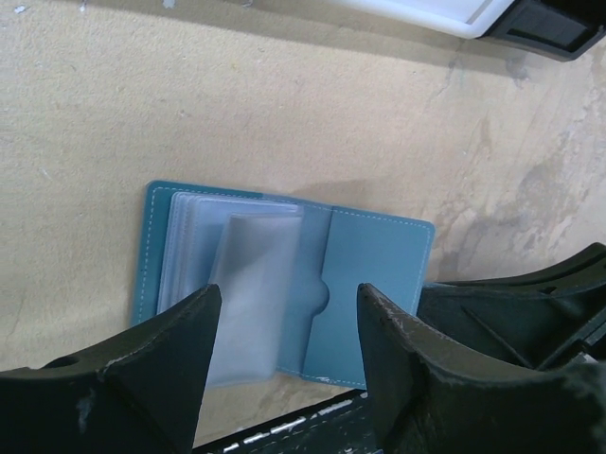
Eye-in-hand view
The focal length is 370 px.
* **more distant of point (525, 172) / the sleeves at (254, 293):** point (525, 172)
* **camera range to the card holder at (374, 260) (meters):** 0.202
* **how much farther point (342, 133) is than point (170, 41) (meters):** 0.059
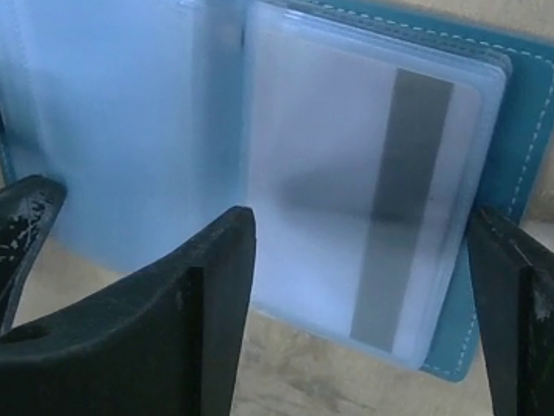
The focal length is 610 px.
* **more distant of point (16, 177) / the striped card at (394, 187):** point (16, 177)
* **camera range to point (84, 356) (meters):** 0.066
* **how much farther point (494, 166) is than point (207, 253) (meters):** 0.028
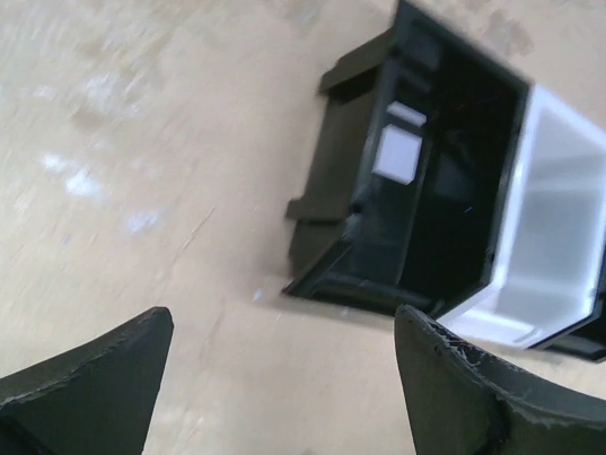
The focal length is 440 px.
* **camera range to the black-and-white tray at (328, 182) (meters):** 0.268
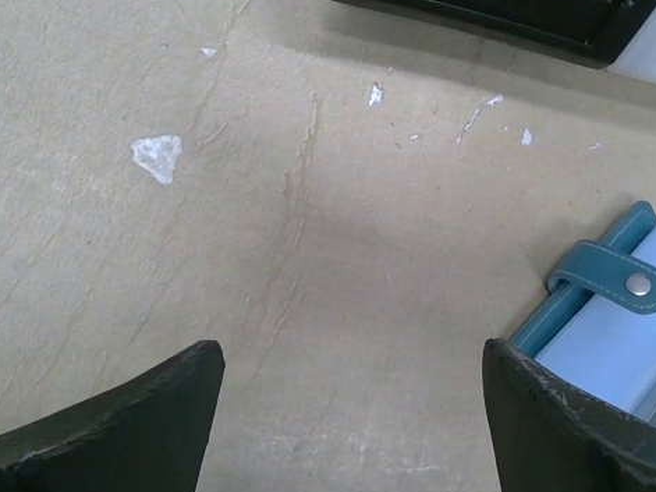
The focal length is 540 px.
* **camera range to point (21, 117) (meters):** 0.188
